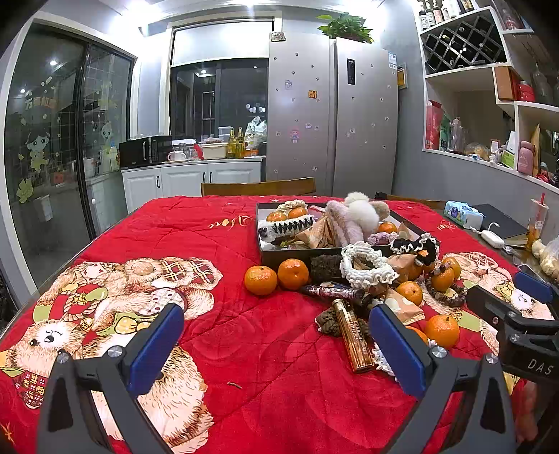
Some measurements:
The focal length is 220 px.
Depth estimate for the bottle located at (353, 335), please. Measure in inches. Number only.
6.9

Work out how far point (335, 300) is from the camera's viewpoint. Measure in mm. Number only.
214

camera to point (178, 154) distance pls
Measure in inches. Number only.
70.0

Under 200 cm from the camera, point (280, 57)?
yes

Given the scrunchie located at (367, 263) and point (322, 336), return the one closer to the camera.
point (322, 336)

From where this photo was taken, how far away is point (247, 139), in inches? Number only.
71.7

